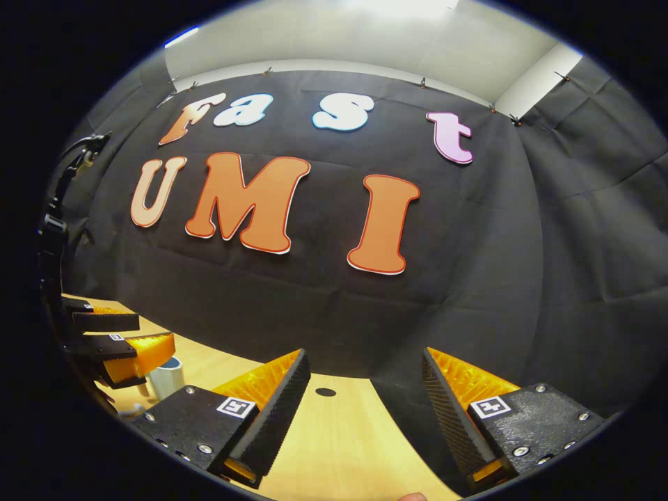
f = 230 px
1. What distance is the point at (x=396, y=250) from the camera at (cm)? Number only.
58.4
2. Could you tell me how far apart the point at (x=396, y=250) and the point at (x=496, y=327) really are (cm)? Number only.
37.6
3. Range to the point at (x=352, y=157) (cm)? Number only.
59.8
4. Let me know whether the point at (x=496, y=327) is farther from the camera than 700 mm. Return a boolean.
False
